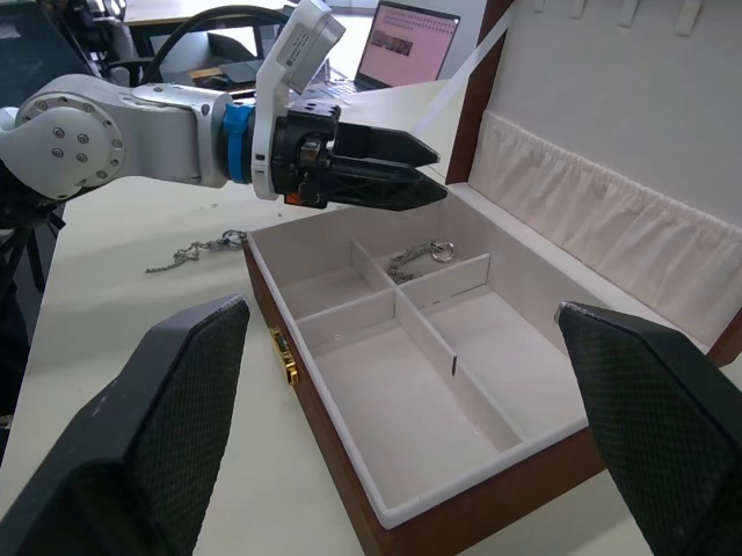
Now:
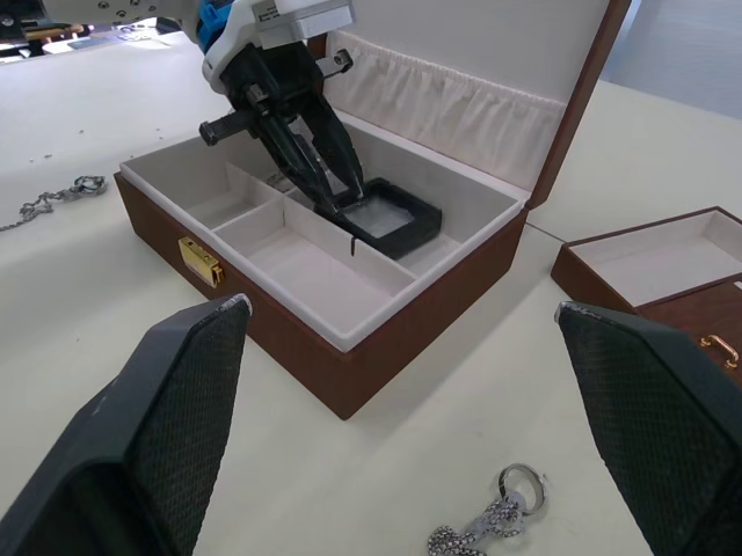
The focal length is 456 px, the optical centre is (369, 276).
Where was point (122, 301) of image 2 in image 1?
hidden
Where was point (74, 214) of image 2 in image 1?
[215, 264]
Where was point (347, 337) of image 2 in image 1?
[389, 514]
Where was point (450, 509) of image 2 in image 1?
out of view
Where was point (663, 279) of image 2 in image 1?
out of view
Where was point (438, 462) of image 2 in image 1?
out of view
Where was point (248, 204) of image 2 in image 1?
[365, 284]
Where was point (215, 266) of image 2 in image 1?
[291, 367]
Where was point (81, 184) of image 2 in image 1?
[227, 238]
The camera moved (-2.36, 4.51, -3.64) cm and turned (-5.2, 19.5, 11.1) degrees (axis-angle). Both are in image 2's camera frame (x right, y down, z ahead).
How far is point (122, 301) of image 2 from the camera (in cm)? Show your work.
In image 1: hidden, so can't triangulate
Depth ≈ 28.4 cm
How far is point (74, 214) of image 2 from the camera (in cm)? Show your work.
In image 1: (215, 264)
Lens distortion: small
Without the rotation = (215, 264) rotated by (5.2, -19.5, -11.1) degrees = (7, 269)
Disparity in x = 7 − 74 = -67 px
Pixels from centre = 7 − 369 = -362 px
Depth = (focal length × move right − pixels from centre × move ahead) ÷ disparity = (456 × (-2.36) − (-362) × (-3.64)) ÷ (-67) = (-1076.16 − 1317.68) ÷ (-67) = -2393.84 ÷ (-67) = 35.7 cm
